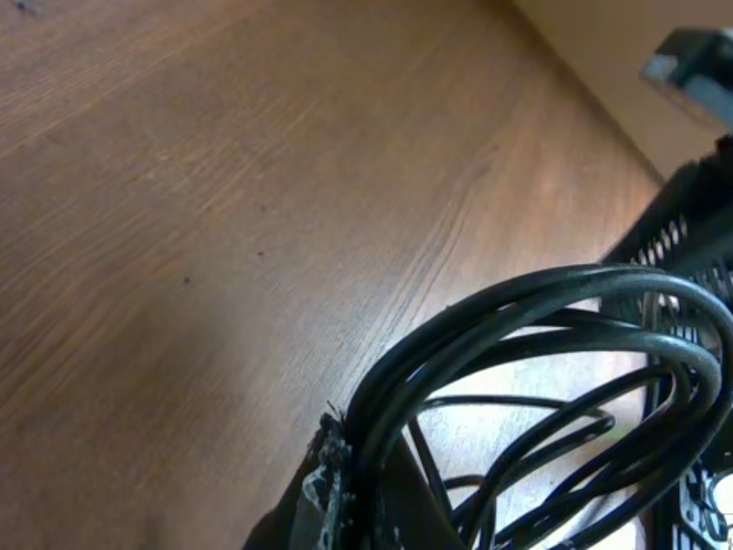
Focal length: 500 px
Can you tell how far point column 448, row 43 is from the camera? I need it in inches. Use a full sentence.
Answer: Seen from the camera, point column 448, row 43 lies at a depth of 24.3 in.
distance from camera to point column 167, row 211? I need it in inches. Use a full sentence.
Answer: In camera coordinates, point column 167, row 211 has a depth of 12.4 in.
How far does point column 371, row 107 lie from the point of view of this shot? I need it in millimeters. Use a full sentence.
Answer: The distance from the camera to point column 371, row 107 is 475 mm.
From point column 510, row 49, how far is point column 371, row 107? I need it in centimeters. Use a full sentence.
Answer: Point column 510, row 49 and point column 371, row 107 are 35.9 cm apart.
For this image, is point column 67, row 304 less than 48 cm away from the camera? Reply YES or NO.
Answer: YES
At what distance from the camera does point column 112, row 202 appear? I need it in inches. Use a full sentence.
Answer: From where the picture was taken, point column 112, row 202 is about 11.7 in away.
